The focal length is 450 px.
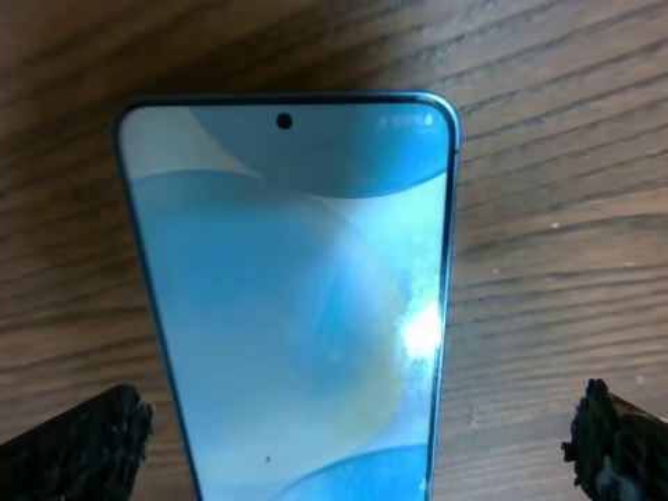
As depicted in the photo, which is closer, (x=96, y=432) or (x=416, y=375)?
(x=96, y=432)

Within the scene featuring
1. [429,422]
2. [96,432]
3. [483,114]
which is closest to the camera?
[96,432]

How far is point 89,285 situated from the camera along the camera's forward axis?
0.124 meters

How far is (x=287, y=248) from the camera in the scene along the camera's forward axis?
10.6 centimetres

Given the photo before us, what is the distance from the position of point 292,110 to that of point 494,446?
125 mm

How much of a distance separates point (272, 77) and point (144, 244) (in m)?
0.048

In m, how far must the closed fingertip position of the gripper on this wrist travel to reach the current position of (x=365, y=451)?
0.047

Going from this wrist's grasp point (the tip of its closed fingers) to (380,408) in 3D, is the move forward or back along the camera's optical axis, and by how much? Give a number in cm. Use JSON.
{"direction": "forward", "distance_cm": 3.2}

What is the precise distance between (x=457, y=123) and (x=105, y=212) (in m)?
0.088

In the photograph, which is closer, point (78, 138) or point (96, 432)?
point (96, 432)

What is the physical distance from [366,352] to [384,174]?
0.157ft

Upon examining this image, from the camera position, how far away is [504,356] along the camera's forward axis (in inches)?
5.19

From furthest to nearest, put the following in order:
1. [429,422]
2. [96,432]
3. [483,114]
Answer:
[429,422]
[483,114]
[96,432]

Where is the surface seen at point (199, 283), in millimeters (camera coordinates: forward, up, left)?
(111, -8, 32)

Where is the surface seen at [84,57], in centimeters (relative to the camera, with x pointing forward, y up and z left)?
(10.1, 4.1, 5.3)

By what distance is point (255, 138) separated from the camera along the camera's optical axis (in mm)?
96

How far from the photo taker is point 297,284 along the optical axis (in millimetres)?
110

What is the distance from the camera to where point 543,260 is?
0.118 m

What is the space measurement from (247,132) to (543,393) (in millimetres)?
117

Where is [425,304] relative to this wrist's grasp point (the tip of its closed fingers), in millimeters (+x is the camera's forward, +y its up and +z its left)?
(17, 21, -16)

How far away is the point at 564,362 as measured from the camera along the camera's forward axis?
132 millimetres

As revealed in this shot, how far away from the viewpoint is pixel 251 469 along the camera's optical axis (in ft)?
0.455

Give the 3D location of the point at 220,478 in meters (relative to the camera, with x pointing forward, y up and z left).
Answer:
(0.141, -0.070, 0.035)

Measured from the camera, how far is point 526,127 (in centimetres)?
10.4

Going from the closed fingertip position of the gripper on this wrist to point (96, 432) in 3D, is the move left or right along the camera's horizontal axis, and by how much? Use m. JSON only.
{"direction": "left", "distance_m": 0.048}

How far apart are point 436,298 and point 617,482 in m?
0.052
